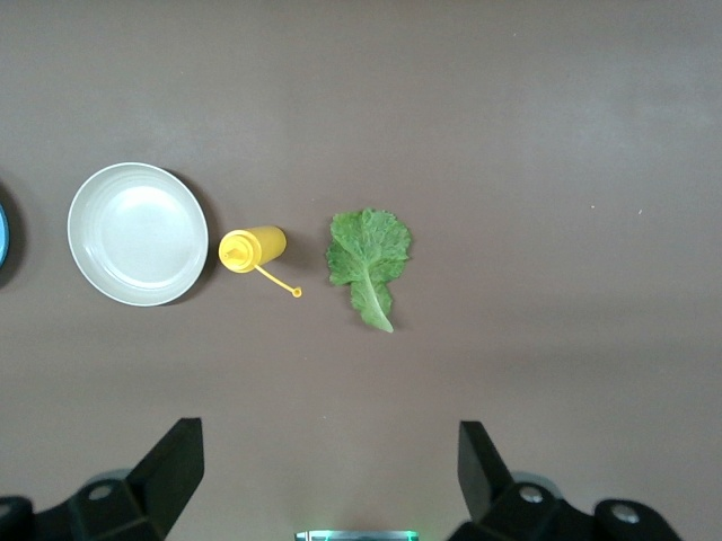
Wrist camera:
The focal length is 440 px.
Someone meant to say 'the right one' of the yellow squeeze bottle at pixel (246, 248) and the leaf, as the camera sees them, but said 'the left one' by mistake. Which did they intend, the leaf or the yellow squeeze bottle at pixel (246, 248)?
the leaf

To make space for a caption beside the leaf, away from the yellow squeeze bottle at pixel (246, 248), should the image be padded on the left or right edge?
right

